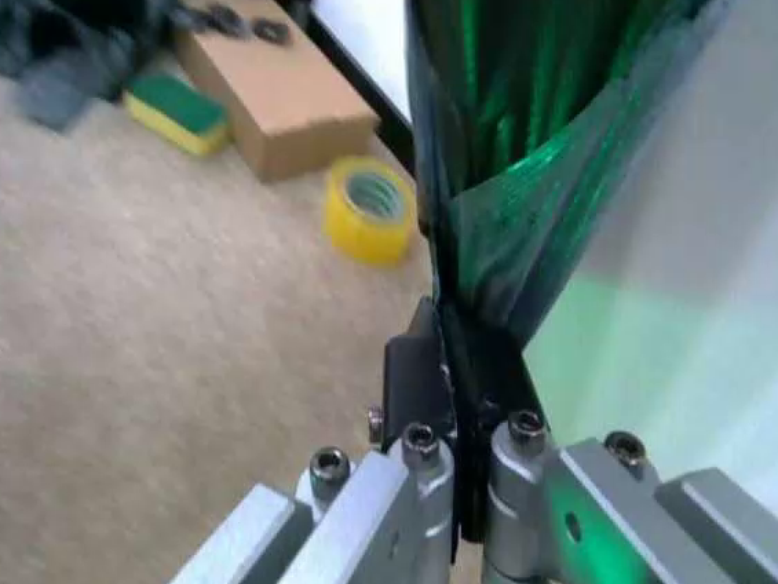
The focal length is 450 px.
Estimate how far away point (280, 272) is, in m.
0.51
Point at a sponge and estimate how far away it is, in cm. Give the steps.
Position in the image: (178, 108)
Edges: (163, 137), (195, 89)
Apparent span = √((195 - 163)² + (137 - 89)²) = 58 px
Physical span ≈ 7.1 cm
Distance from the camera = focal length × physical span / apparent span = 450 × 7.1 / 58 = 55.1 cm
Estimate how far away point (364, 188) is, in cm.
61.7
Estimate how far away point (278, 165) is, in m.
0.59
